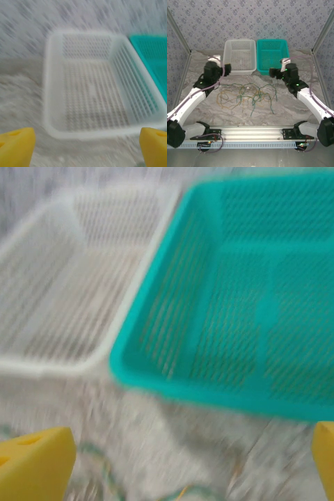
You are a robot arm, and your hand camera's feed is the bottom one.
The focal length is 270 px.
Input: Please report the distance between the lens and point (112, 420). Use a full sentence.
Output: The camera's distance to point (112, 420) comes out to 33.5 cm.
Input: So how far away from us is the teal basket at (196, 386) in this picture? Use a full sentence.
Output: The camera's distance to the teal basket at (196, 386) comes out to 21.7 cm.
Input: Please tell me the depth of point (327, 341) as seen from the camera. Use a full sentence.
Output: The z-distance from the camera to point (327, 341) is 31.2 cm.
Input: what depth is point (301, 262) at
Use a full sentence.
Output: From where the picture was taken, point (301, 262) is about 39.8 cm away.
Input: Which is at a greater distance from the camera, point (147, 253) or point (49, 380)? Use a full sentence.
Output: In terms of distance to the camera, between point (147, 253) and point (49, 380) the larger belongs to point (49, 380).
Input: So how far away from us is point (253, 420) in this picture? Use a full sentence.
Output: Point (253, 420) sits 28.9 cm from the camera.
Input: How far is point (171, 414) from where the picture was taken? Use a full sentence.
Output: Point (171, 414) is at a depth of 31.8 cm.
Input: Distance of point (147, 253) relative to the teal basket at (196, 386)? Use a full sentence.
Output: A string stretched from the teal basket at (196, 386) to point (147, 253) would measure 19.3 cm.
